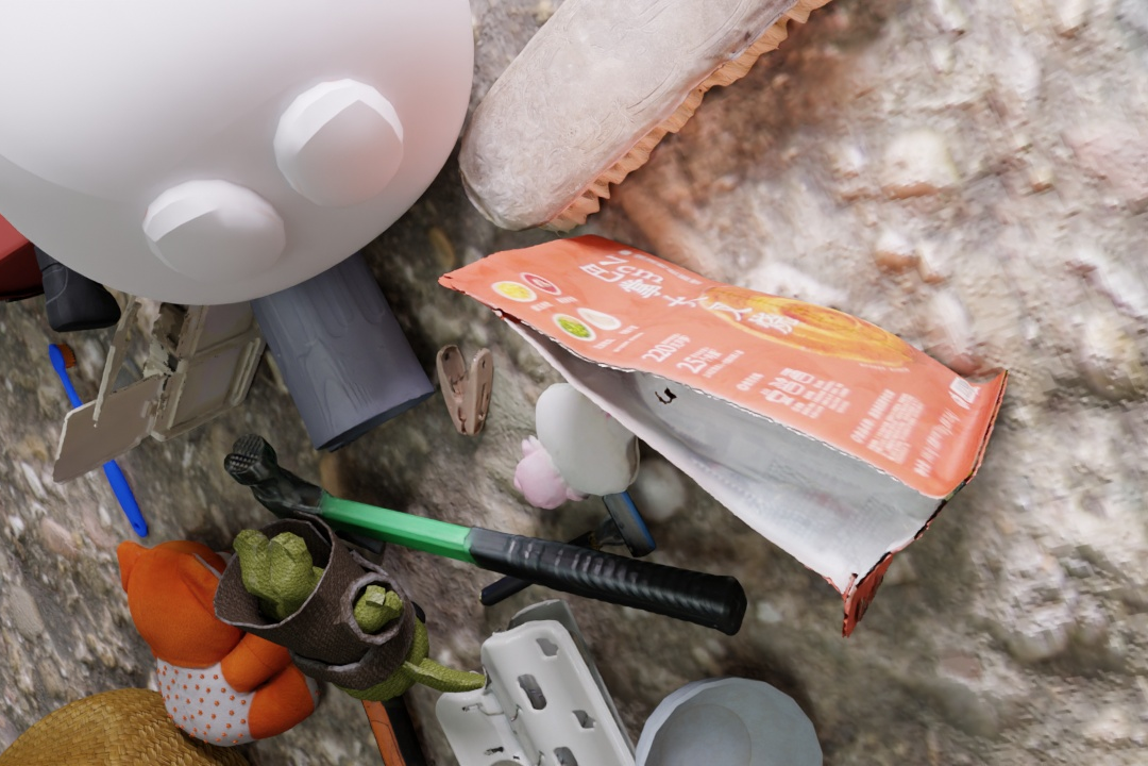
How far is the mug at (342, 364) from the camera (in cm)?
63.6
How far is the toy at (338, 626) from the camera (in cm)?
61.5
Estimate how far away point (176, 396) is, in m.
0.607
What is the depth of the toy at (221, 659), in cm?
76.4
